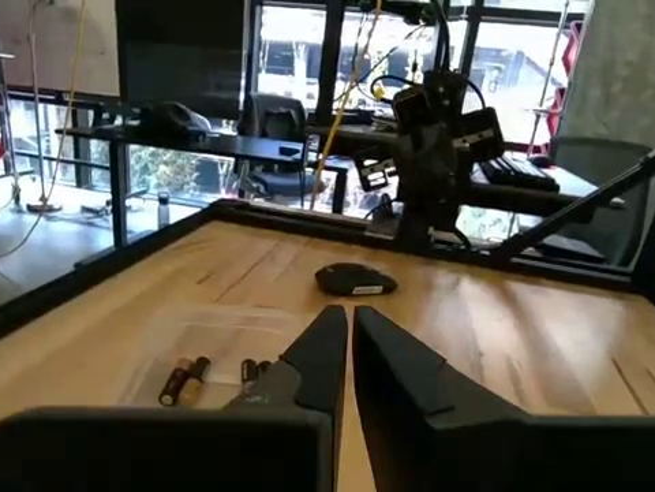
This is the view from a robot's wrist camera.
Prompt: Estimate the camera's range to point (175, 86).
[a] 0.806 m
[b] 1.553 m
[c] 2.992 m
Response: [c] 2.992 m

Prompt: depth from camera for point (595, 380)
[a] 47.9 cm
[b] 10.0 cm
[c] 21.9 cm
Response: [a] 47.9 cm

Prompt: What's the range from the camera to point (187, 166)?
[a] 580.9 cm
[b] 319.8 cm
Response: [b] 319.8 cm

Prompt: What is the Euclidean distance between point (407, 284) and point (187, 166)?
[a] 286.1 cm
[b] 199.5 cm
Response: [a] 286.1 cm

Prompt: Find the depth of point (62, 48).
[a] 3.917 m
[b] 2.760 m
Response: [b] 2.760 m

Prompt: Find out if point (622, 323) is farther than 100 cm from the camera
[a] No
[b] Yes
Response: [a] No

